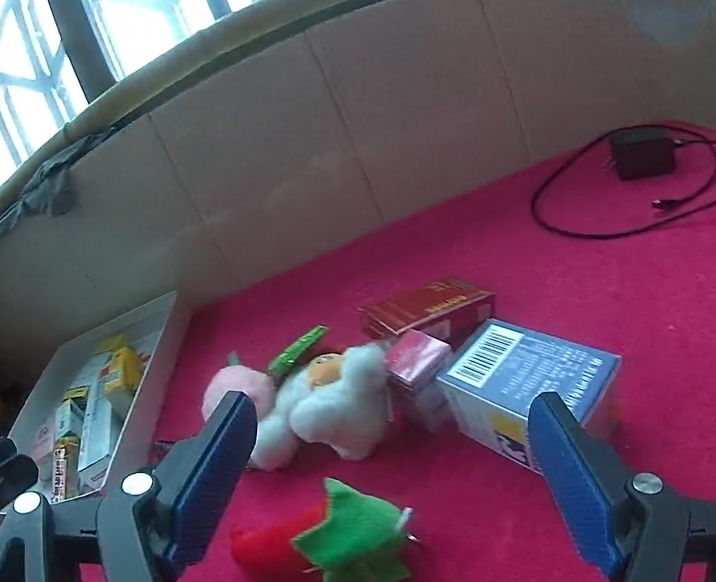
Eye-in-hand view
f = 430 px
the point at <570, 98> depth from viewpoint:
44.3cm
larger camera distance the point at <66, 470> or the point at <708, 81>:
The point at <708, 81>
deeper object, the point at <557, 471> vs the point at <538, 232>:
The point at <538, 232>
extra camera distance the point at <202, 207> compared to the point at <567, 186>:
6.7cm
